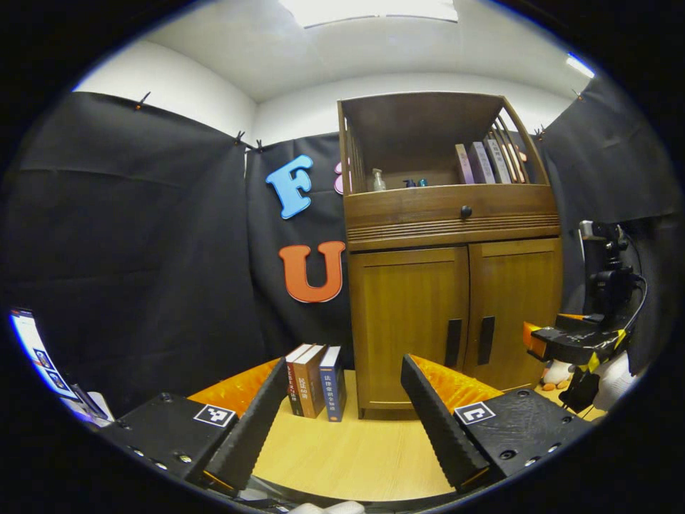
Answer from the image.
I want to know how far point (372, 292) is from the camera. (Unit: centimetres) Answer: 49.5 centimetres.
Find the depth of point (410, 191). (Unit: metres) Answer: 0.481 metres.
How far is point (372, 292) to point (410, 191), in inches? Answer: 10.7 inches.
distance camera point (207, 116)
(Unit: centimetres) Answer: 106.0 centimetres.
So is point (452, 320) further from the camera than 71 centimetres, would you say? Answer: Nope.
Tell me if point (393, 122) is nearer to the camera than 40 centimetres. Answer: Nope.
